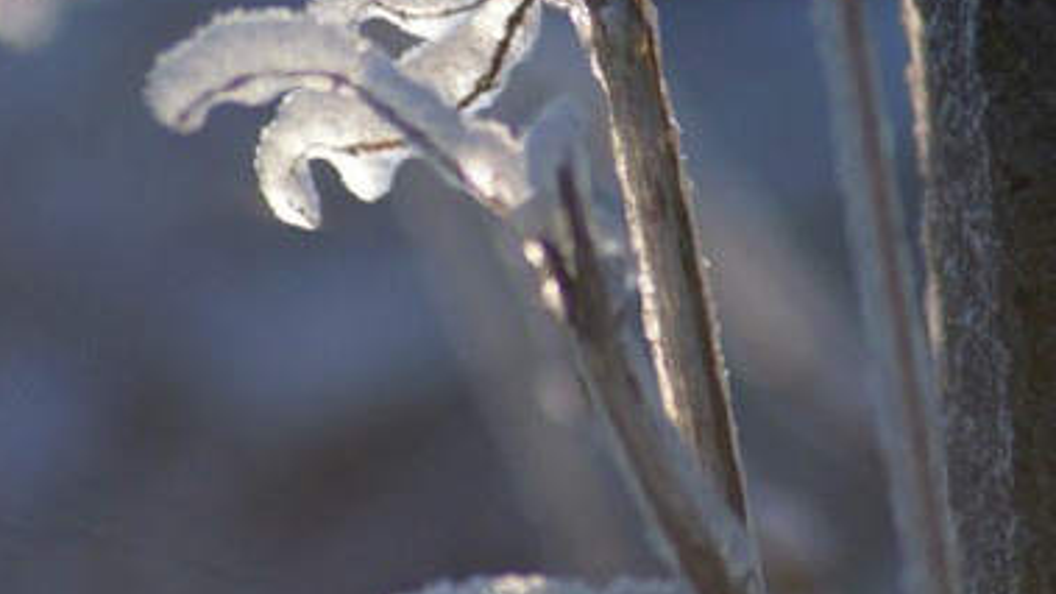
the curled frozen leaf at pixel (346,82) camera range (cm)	25.5
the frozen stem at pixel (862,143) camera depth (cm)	27.7
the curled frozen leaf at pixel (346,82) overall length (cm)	2.9
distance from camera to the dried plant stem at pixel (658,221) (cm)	27.0
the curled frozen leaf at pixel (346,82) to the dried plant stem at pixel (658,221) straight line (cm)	3.2
